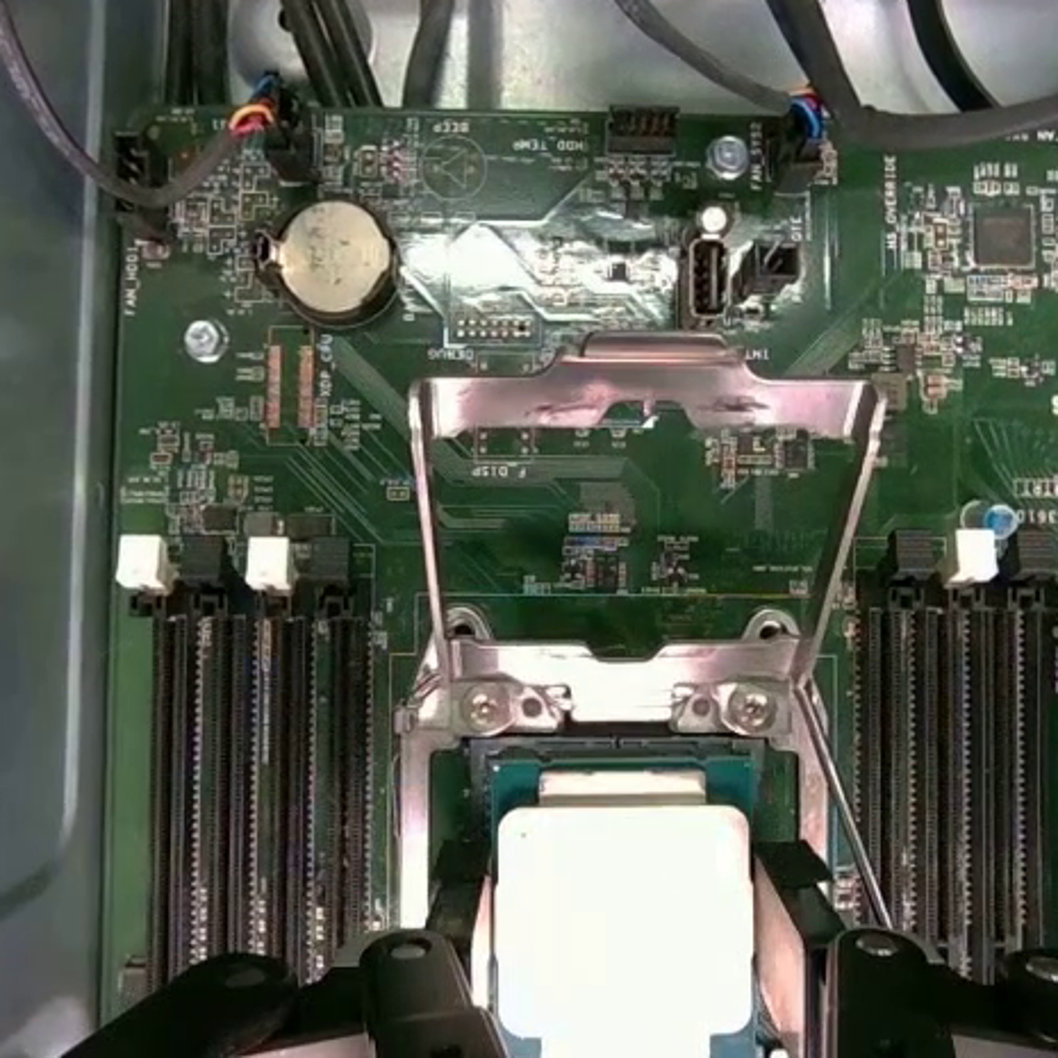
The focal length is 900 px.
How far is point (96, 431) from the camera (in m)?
0.158
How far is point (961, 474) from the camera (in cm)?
16.5
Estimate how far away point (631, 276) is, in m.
0.165
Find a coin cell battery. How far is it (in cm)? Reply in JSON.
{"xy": [337, 265], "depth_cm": 15.8}
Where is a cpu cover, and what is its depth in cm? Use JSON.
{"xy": [526, 399], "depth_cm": 11.5}
